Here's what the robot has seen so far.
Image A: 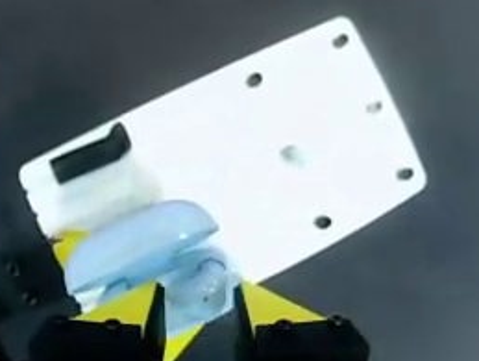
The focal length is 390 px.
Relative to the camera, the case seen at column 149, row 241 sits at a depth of 10.5 cm.
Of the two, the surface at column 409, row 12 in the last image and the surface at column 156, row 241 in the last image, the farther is the surface at column 409, row 12 in the last image.
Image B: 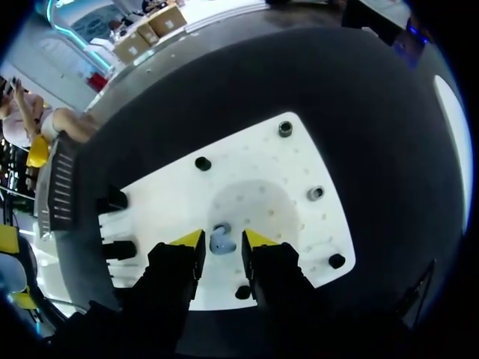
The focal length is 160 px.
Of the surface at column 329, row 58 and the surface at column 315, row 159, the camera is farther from the surface at column 329, row 58.
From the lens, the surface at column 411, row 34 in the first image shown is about 30.8 cm away.
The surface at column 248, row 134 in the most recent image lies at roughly 13.9 cm from the camera.
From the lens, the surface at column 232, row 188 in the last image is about 13.1 cm away.
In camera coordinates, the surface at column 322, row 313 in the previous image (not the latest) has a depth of 30.0 cm.
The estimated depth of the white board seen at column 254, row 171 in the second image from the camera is 12.9 cm.
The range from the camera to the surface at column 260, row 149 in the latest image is 13.2 cm.
